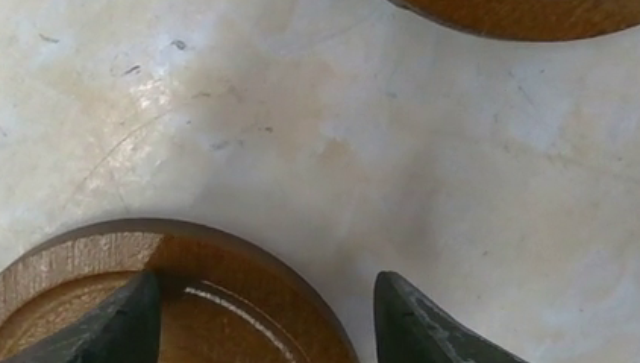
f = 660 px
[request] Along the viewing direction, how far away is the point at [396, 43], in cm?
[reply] roughly 15cm
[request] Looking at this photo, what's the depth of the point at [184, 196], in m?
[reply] roughly 0.15m
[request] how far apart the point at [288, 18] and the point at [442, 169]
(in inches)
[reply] roughly 2in
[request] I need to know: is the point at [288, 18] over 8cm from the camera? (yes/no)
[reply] yes
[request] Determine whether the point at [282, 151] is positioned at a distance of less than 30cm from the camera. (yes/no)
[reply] yes
